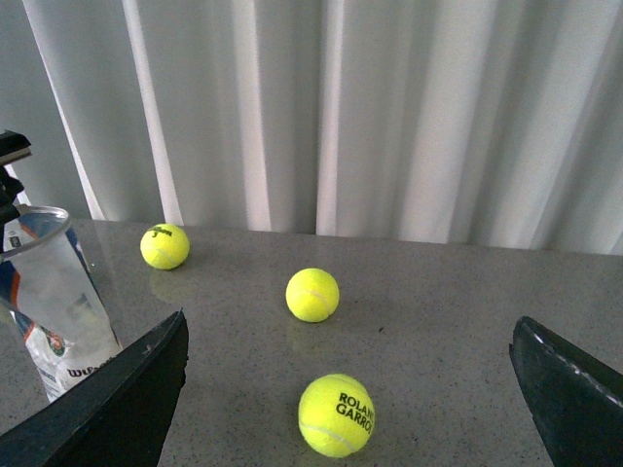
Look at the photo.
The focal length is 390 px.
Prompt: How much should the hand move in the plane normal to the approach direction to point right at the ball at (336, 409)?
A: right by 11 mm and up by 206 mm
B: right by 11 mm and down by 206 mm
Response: B

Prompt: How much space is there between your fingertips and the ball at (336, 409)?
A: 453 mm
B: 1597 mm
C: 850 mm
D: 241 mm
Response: D

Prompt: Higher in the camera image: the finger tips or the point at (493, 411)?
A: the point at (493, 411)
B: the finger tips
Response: B

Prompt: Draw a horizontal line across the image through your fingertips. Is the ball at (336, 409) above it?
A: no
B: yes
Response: A

